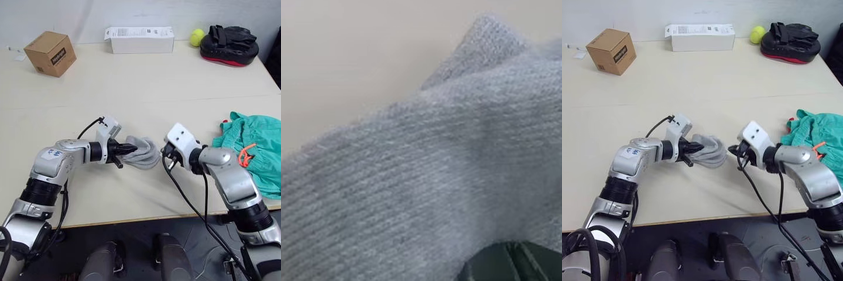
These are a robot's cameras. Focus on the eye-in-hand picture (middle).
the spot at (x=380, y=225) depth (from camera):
78mm.
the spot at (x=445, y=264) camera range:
81mm.
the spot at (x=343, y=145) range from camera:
80mm.
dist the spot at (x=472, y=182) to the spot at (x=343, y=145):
21mm.
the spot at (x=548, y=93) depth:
90mm.
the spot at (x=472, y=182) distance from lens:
87mm.
